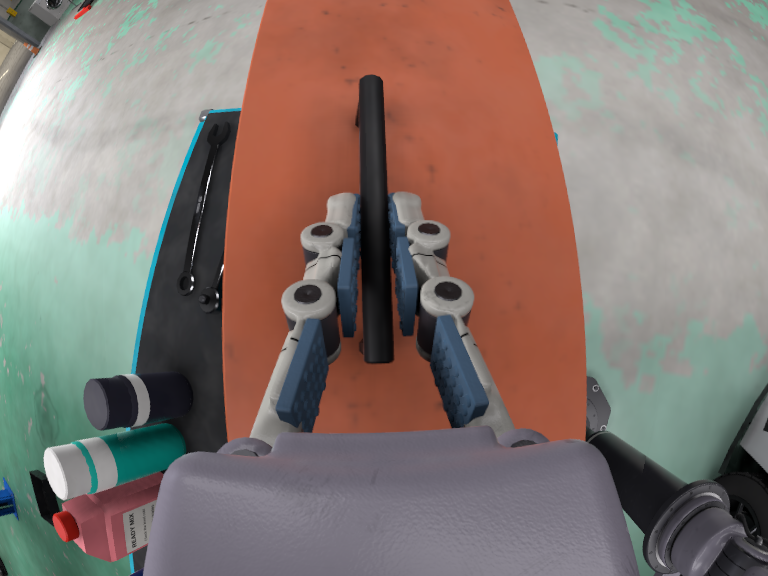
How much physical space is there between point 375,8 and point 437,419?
10.55 inches

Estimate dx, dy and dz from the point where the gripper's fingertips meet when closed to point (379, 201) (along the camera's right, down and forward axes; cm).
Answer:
(0.2, -1.5, 0.2)

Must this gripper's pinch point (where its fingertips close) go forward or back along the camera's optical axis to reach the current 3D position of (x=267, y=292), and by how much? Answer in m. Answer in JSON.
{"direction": "forward", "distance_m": 0.024}

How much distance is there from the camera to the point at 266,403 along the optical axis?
7.7 centimetres

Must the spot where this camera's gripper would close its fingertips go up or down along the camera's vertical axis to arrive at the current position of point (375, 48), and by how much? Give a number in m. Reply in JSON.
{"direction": "up", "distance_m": 0.134}

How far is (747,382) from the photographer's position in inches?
38.11

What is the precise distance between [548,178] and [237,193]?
0.181 m

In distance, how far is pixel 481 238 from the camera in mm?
185

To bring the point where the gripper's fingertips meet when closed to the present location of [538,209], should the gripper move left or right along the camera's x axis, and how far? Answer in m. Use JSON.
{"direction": "right", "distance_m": 0.095}

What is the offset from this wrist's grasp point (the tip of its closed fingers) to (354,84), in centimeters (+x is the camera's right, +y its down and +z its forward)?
(-1.4, -10.0, 4.8)

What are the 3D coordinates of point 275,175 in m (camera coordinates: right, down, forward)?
(-0.055, -0.057, 0.171)

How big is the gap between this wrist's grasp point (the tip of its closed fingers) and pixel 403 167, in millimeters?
65

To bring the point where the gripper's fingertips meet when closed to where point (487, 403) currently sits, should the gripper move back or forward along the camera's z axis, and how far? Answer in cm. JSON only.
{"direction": "back", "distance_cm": 6.7}

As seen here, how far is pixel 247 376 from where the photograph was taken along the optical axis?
155 mm

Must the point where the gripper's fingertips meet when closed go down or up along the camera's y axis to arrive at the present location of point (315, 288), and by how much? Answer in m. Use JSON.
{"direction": "down", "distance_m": 0.020}

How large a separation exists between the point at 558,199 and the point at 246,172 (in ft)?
0.596

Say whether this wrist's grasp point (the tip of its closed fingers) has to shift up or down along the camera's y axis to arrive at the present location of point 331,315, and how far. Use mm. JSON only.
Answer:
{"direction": "down", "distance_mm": 27}

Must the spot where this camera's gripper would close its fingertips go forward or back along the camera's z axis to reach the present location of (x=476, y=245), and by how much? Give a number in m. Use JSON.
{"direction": "forward", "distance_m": 0.045}

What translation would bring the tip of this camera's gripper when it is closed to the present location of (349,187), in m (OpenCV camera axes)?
(-0.014, -0.032, 0.038)

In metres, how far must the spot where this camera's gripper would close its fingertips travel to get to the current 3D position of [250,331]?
0.074
